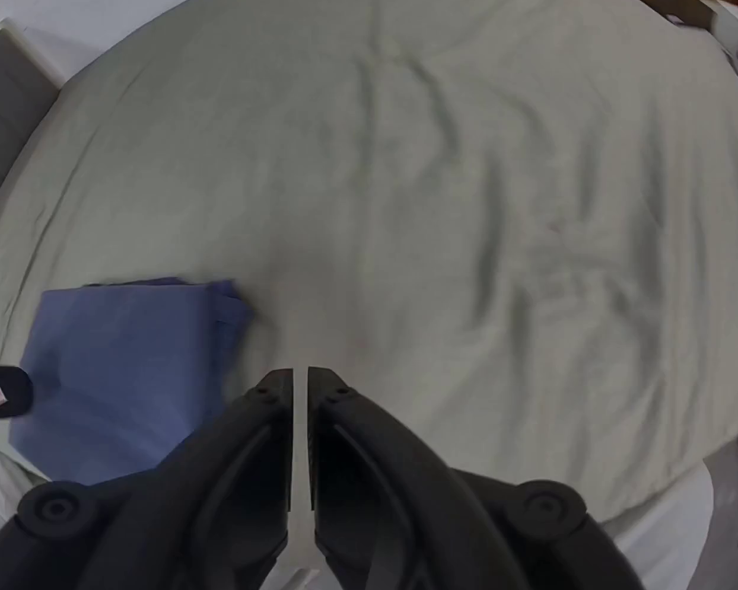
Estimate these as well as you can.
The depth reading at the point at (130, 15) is 0.607 m.
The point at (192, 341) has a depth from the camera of 0.188 m.
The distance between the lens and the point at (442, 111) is 0.259 m.
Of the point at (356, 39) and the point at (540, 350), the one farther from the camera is the point at (356, 39).
